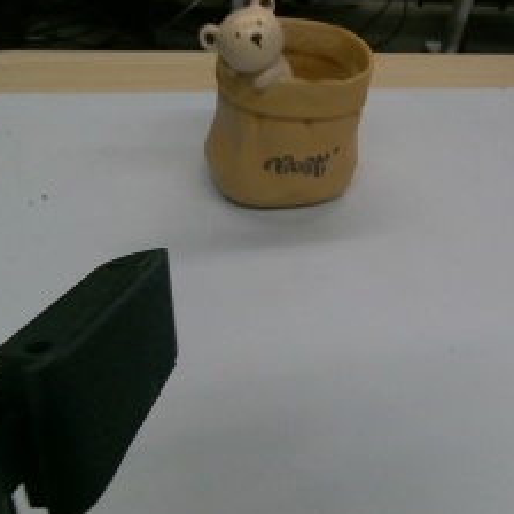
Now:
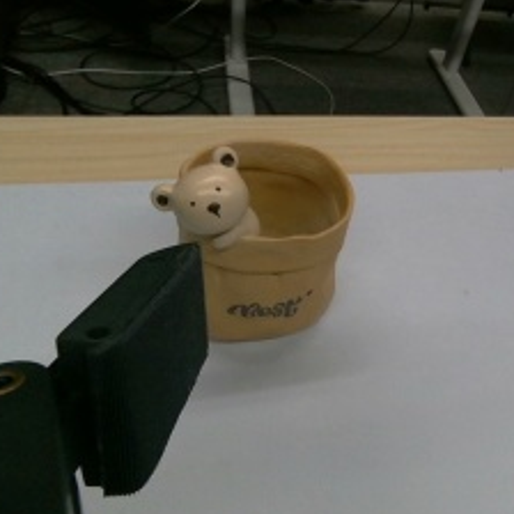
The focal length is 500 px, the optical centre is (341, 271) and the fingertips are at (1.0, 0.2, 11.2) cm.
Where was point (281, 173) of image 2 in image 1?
[304, 54]
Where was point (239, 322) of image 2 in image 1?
[273, 180]
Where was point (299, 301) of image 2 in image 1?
[327, 158]
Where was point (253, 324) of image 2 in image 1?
[285, 182]
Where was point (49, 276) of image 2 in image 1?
[95, 160]
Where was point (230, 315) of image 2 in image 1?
[266, 171]
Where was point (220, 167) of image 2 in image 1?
[260, 8]
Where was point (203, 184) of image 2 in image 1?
[245, 21]
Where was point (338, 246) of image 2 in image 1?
[362, 100]
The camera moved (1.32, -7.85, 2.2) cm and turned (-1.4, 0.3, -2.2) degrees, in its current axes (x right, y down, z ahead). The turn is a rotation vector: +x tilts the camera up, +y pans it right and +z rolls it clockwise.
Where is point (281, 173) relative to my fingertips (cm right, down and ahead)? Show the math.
In image 1: (304, 54)
Lens distortion: small
Corrected for the turn = (304, 54) rotated by (1.4, -0.3, 2.2) degrees = (310, 38)
Disparity in y = 38 - 173 = -135 px
Pixels from centre = 38 - 271 = -233 px
Depth = (focal length * move down - pixels from centre * move ahead) / disparity = (500 * (-7.85) - (-233) * 2.2) / (-135) = (-3925 - (-512.6)) / (-135) = -3412.4 / (-135) = 25.3 cm
Right of the camera = (x - centre x) * depth / focal length = (281 - 341) * 25.3 / 500 = -3.0 cm
Down from the camera = (y - centre y) * depth / focal length = (173 - 271) * 25.3 / 500 = -5.0 cm
From the fingertips = (right, down, depth) - fingertips = (-3.0, -5.0, 25.3) - (1.0, 0.2, 11.2) = (-4.0, -5.2, 14.1) cm
If I closed now, would that point be between the fingertips? no
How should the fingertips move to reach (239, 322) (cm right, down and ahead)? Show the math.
In image 1: (273, 180)
Lens distortion: small
Corrected for the turn = (273, 180) rotated by (1.4, -0.3, 2.2) degrees = (274, 165)
Disparity in y = 165 - 322 = -157 px
Pixels from centre = 165 - 271 = -106 px
Depth = (focal length * move down - pixels from centre * move ahead) / disparity = (500 * (-7.85) - (-106) * 2.2) / (-157) = (-3925 - (-233.2)) / (-157) = -3691.8 / (-157) = 23.5 cm
Right of the camera = (x - centre x) * depth / focal length = (239 - 341) * 23.5 / 500 = -4.8 cm
Down from the camera = (y - centre y) * depth / focal length = (322 - 271) * 23.5 / 500 = 2.4 cm
From the fingertips = (right, down, depth) - fingertips = (-4.8, 2.4, 23.5) - (1.0, 0.2, 11.2) = (-5.8, 2.2, 12.3) cm
If I closed now, would that point be between the fingertips? no
